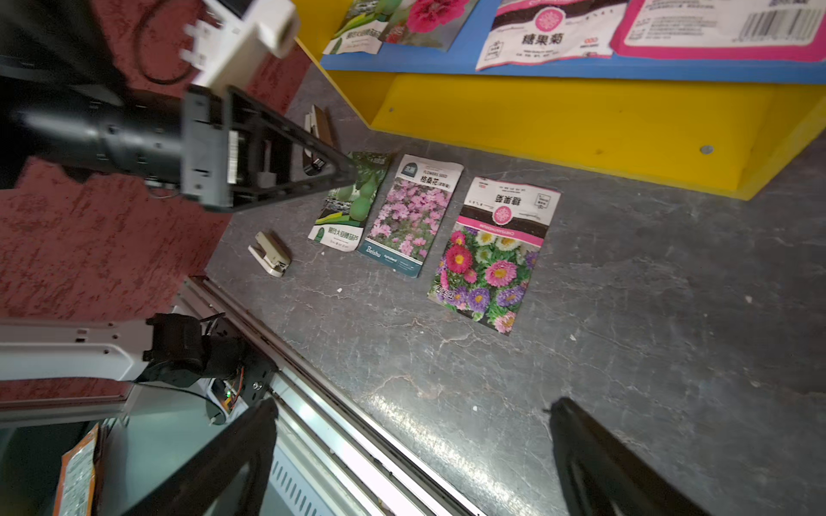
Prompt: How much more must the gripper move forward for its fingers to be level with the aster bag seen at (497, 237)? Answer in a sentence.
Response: Looking down the gripper's axis, the fingertips are behind the aster bag seen at (497, 237) by 27.5 cm.

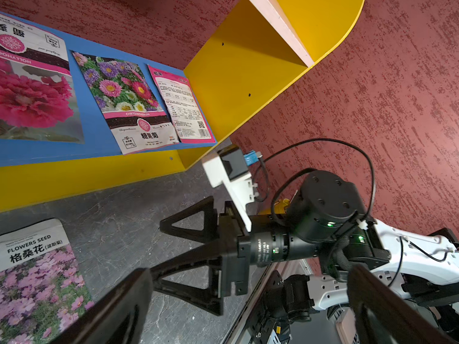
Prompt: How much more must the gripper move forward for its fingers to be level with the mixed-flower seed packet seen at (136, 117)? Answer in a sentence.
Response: Looking down the gripper's axis, the fingertips are behind the mixed-flower seed packet seen at (136, 117) by 27.4 cm.

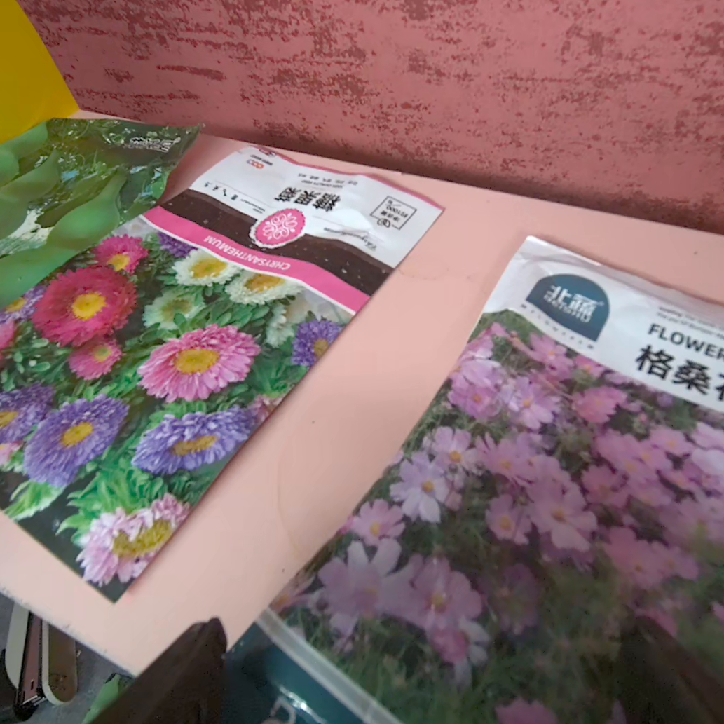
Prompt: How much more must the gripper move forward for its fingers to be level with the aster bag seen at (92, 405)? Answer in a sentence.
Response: Looking down the gripper's axis, the fingertips are behind the aster bag seen at (92, 405) by 6.5 cm.

